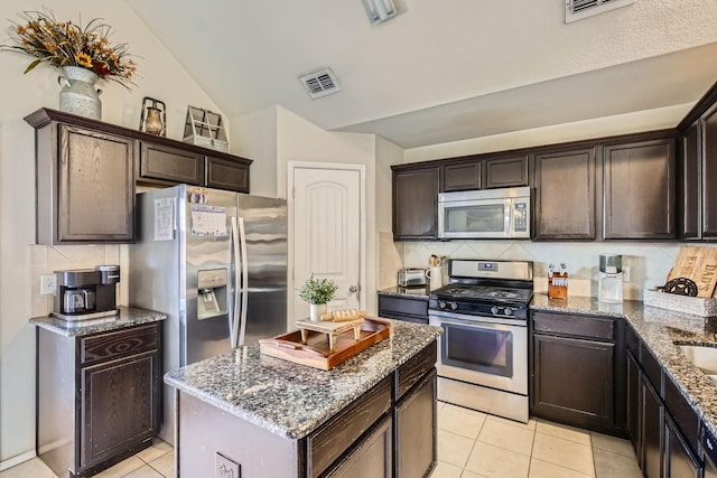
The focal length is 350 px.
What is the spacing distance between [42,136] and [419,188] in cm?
304

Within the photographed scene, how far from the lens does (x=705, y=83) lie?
7.82 ft

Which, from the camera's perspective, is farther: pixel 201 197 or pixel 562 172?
pixel 562 172

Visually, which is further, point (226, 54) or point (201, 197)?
point (226, 54)

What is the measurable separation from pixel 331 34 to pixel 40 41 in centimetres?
192

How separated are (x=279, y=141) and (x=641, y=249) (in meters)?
3.28

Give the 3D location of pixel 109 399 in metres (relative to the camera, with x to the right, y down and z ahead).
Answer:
(-1.57, 1.01, 2.20)

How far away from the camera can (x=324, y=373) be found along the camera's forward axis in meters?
1.38

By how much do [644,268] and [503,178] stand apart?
1357 millimetres

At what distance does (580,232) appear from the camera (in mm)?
2902

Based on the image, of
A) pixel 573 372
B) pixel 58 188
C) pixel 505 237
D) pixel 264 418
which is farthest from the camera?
pixel 505 237

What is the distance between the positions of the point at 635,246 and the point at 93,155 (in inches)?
166

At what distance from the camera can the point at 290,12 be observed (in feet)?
8.19

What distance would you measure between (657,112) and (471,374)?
2.63 meters

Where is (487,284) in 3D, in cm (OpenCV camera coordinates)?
(129, 46, 349)

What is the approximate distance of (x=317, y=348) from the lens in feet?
5.10

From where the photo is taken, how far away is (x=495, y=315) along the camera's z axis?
9.28 feet

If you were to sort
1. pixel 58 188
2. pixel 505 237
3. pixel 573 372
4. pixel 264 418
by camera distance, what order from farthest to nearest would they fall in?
pixel 505 237 > pixel 573 372 > pixel 58 188 > pixel 264 418

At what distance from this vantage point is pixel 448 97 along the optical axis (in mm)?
2738

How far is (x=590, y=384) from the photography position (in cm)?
255

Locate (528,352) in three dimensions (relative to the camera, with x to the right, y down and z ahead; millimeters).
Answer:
(1336, 891, 2750)

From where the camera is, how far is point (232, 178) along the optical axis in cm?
326

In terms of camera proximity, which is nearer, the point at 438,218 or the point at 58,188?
the point at 58,188
